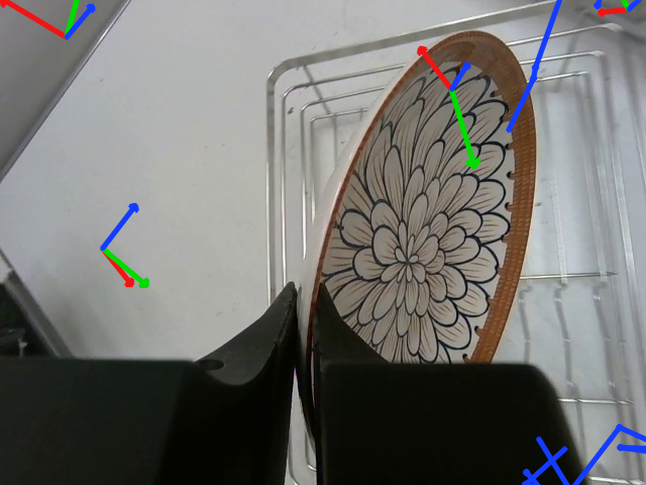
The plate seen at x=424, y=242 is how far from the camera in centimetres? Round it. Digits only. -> 20
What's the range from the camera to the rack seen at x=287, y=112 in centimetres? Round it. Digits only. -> 49
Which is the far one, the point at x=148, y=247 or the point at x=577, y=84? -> point at x=148, y=247
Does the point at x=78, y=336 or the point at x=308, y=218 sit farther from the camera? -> point at x=78, y=336
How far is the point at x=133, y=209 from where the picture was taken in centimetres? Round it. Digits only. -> 55
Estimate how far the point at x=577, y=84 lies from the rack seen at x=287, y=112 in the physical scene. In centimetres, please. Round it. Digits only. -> 32
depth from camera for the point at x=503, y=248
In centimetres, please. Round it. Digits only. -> 22
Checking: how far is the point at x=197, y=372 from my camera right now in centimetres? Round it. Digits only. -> 4
